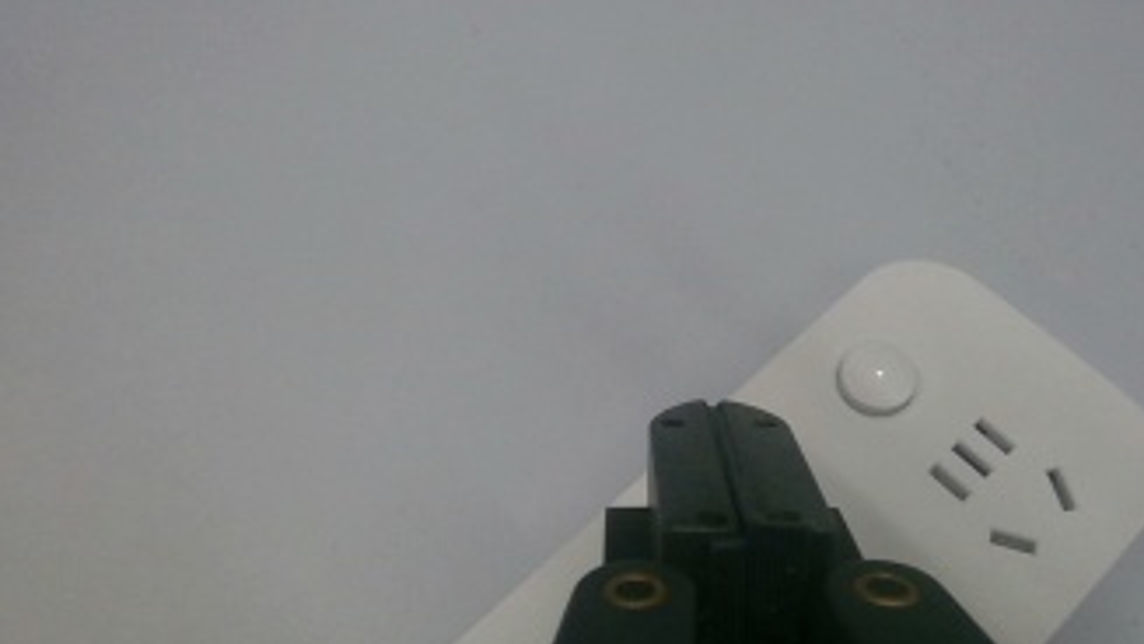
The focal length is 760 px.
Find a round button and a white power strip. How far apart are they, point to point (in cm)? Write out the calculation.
Round button: at (879, 372), depth ≈ 14.1 cm
White power strip: at (988, 456), depth ≈ 13.6 cm
Offset in the image plane ≈ 2.3 cm
Depth offset = 14.1 - 13.6 = 0.5 cm
Distance = √(offset in the image plane² + depth offset²) = √(2.3² + 0.5²) = 2.4 cm
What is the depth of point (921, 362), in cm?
14.4
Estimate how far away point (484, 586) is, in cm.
16.1
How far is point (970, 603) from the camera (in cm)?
12.6
